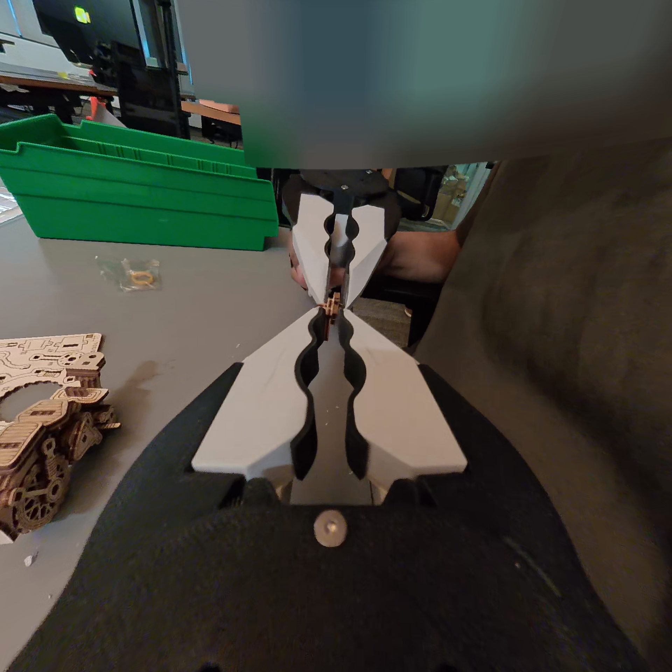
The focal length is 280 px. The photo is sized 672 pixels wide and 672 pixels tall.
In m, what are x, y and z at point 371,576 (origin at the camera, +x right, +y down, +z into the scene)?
(0.006, 0.038, 0.045)

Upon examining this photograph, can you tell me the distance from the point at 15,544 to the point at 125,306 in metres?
0.199

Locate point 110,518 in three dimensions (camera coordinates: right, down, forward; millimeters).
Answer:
(-44, 36, 55)

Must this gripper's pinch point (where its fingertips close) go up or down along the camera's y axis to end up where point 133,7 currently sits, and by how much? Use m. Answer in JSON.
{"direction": "up", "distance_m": 0.888}

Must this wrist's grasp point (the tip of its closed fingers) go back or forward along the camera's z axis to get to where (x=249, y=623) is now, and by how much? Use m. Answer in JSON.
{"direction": "back", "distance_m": 0.113}

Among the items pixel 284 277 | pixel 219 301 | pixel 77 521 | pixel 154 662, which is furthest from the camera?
pixel 284 277

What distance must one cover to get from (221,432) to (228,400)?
0.011 metres

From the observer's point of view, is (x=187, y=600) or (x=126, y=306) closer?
(x=187, y=600)

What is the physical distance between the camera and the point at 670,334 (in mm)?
130

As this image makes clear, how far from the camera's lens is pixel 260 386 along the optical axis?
0.280 feet

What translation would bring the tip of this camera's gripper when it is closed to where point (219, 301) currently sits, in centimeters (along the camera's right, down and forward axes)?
(-12.9, -2.4, 16.1)

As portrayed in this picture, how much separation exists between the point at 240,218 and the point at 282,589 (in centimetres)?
41.9

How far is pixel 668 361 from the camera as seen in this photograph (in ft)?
0.420

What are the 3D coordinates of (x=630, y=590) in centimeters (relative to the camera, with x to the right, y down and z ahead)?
(14.2, 12.2, 13.5)

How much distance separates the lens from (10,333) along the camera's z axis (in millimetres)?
222

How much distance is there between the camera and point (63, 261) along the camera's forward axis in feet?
1.020

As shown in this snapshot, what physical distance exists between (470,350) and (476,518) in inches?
8.38

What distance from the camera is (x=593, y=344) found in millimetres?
158

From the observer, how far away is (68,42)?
7.364ft

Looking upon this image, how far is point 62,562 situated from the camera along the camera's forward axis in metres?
0.131

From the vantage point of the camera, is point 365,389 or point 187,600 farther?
point 365,389

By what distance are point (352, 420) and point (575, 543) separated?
0.554ft

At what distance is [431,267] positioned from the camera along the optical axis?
1.189 ft

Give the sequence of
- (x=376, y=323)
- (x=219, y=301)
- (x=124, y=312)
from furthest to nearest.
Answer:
1. (x=376, y=323)
2. (x=219, y=301)
3. (x=124, y=312)

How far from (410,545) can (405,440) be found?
2.4 cm

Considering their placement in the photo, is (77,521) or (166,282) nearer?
(77,521)

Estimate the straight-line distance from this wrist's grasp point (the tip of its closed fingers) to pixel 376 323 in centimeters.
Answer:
115.6
